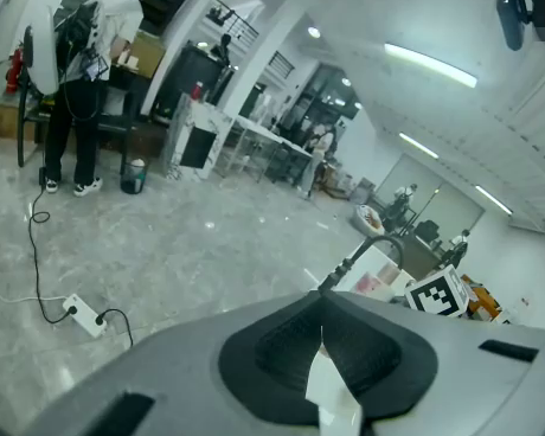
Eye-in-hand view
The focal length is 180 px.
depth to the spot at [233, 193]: 225.2 cm
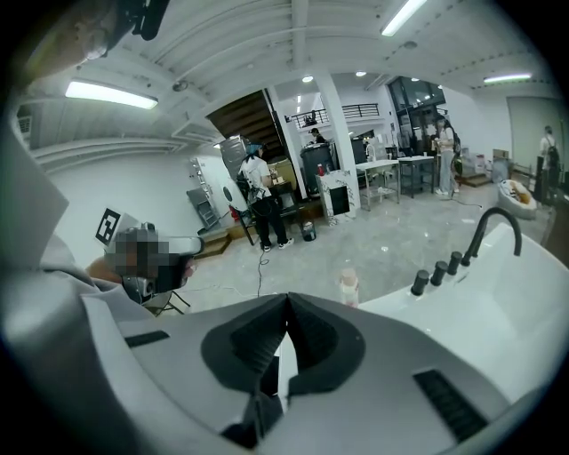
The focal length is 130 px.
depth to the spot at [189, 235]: 281.4 cm
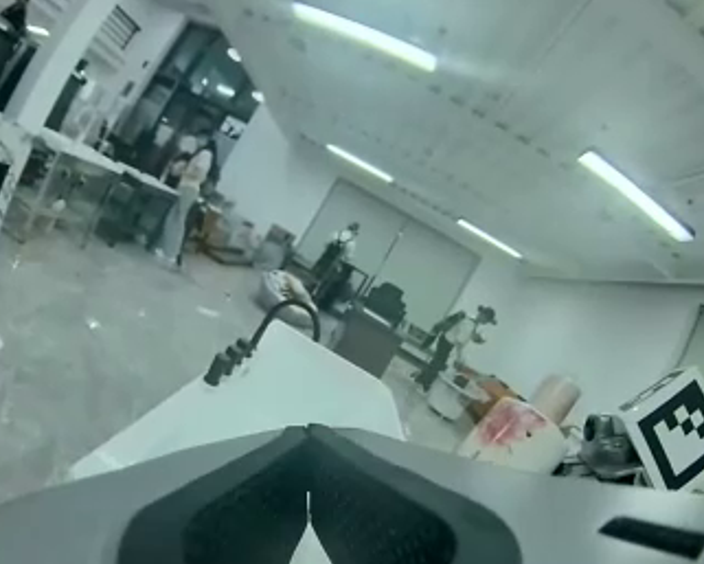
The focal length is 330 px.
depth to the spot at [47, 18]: 390.6 cm
